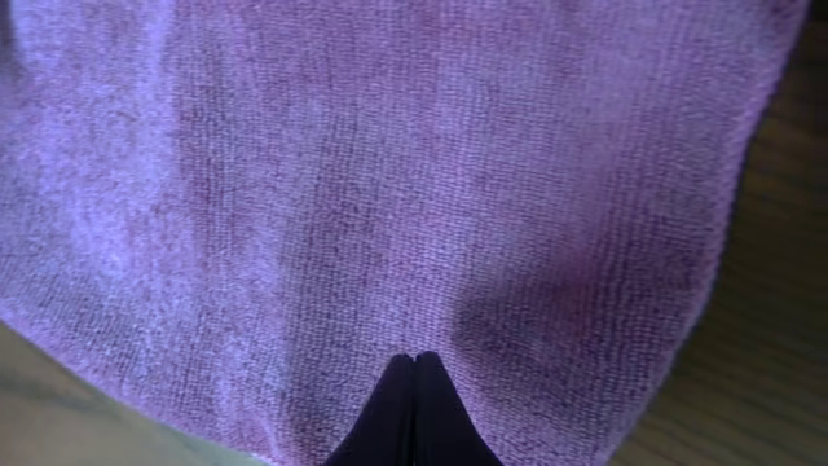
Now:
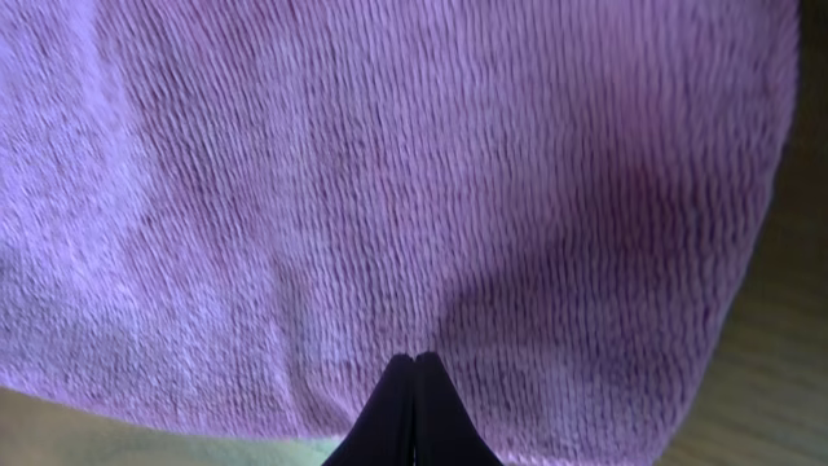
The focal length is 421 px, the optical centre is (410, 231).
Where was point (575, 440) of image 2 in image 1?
out of view
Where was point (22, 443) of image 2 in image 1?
out of view
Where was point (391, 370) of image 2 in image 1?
on the gripper
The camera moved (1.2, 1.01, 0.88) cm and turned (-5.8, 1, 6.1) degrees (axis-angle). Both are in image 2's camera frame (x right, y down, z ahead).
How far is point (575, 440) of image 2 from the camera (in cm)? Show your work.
Same point in image 1: out of view, so can't triangulate
Depth by eye: about 10.7 cm
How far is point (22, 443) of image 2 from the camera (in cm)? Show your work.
Same point in image 1: out of view, so can't triangulate
Depth by eye: about 16.6 cm
